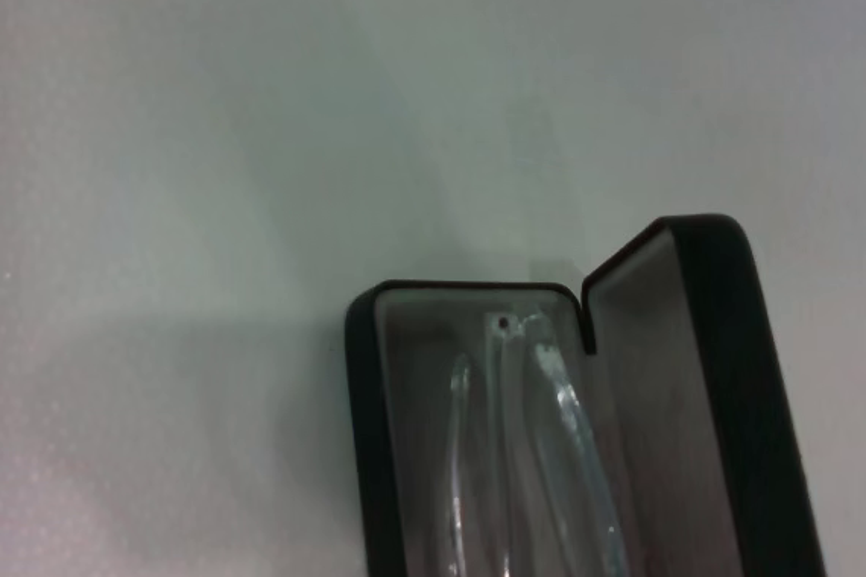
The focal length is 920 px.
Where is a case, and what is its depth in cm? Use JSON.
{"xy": [556, 442], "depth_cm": 22.9}
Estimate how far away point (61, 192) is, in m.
0.20
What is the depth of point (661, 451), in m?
0.20
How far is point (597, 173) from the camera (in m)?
0.28
